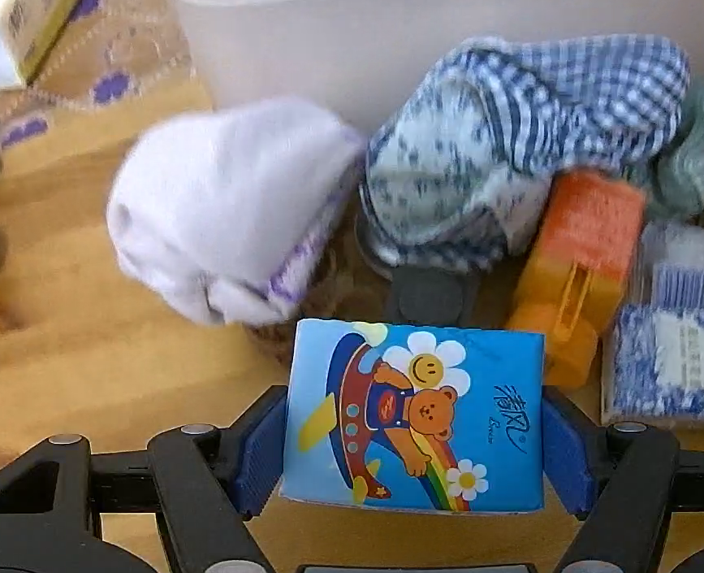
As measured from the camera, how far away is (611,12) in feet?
0.661

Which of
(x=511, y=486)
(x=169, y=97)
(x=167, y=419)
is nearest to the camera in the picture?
(x=511, y=486)

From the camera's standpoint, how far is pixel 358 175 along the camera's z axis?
0.235 metres

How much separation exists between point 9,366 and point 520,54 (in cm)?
27.3

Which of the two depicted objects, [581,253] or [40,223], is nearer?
[581,253]

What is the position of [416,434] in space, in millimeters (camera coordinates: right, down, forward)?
(13, 31, 126)

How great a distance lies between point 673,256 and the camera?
0.235 m

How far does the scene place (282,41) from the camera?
0.197 m

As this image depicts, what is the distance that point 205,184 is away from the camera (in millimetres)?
202

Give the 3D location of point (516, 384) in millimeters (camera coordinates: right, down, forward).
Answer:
(35, 21, 126)

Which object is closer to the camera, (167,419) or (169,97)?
(167,419)

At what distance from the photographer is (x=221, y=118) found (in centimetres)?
20.6

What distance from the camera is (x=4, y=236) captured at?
0.994 ft

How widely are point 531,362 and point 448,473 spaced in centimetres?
3.0

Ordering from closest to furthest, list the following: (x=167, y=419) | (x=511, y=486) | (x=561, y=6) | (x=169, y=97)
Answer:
(x=511, y=486) → (x=561, y=6) → (x=167, y=419) → (x=169, y=97)

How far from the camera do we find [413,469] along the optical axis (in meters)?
0.124

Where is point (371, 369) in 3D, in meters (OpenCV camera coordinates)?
(0.004, 0.018, 0.131)

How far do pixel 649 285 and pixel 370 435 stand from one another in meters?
0.167

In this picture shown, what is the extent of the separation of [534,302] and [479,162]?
0.184ft

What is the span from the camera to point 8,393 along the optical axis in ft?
0.870

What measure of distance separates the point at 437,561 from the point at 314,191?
0.151 m

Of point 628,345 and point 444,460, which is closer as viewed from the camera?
point 444,460

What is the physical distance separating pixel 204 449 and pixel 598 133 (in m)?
0.186
